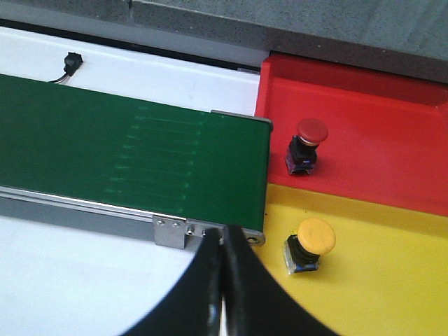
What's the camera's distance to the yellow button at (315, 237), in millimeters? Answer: 335
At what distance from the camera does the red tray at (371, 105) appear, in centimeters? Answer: 56.3
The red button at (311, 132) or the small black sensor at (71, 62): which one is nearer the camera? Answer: red button
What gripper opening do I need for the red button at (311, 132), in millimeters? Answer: 37
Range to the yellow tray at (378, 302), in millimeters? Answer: 377
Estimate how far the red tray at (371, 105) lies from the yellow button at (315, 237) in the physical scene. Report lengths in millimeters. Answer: 319
